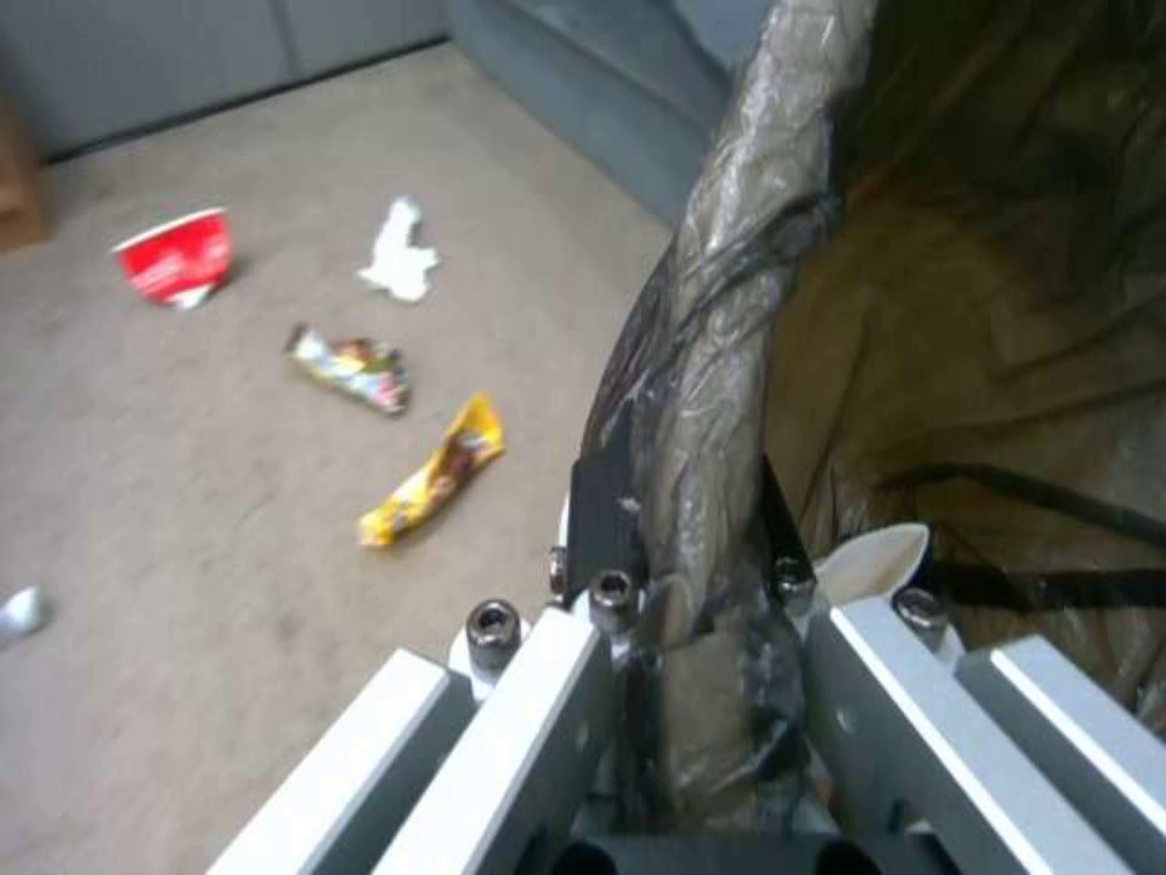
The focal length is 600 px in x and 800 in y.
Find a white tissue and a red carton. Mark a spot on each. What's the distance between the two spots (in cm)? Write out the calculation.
White tissue: pixel (397, 253), depth ≈ 98.6 cm
Red carton: pixel (176, 257), depth ≈ 96.2 cm
Gap across the image ≈ 35.3 cm
Depth gap = 98.6 - 96.2 = 2.4 cm
Distance = sqrt(gap across the image^2 + depth gap^2) = sqrt(35.3^2 + 2.4^2) = 35.4 cm
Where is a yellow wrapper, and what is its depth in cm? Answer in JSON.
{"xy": [435, 474], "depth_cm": 70.1}
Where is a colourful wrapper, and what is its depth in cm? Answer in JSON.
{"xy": [352, 363], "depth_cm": 82.9}
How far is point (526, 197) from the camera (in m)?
1.119
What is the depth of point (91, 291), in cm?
100.8
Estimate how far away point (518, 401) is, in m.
0.806
